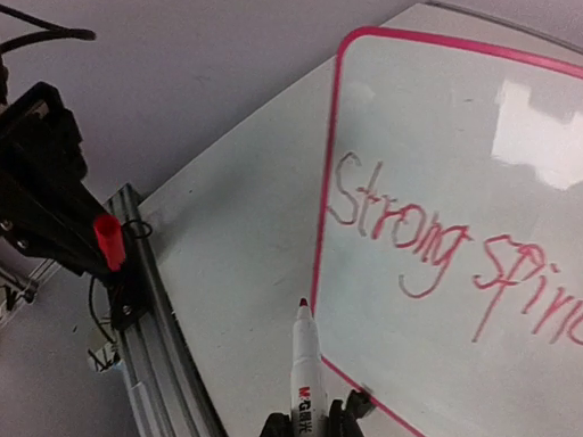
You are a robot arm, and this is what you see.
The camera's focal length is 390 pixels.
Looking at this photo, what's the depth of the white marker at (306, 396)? ~0.095 m
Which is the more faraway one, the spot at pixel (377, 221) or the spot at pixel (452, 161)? The spot at pixel (377, 221)
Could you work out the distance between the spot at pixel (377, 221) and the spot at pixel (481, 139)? ~0.093 m
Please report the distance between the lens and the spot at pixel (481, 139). ~0.188 m
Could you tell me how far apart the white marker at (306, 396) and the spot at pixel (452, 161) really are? ~0.161 m
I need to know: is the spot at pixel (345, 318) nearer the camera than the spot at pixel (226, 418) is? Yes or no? Yes
